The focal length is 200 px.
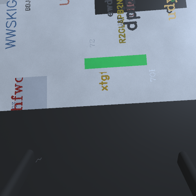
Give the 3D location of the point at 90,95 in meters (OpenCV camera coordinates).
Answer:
(-0.007, -0.002, 0.185)

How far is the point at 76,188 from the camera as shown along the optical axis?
17.3 cm

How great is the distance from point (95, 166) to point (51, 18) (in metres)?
0.152

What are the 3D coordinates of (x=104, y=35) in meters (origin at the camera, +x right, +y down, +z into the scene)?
(0.006, -0.062, 0.194)

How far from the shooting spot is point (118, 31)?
0.193m

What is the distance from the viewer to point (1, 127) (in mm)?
189

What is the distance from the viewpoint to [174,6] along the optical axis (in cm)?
19.2

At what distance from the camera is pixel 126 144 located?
0.574ft

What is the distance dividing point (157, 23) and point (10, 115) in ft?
0.547

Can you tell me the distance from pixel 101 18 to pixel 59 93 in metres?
0.086

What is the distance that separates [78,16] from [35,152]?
0.138 m

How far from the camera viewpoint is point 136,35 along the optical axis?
0.191m

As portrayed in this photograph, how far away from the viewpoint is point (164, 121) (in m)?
0.175

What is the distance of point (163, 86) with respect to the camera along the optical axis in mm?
180

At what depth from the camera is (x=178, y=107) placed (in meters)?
0.176

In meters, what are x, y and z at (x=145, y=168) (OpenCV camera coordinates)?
(0.042, 0.062, 0.170)
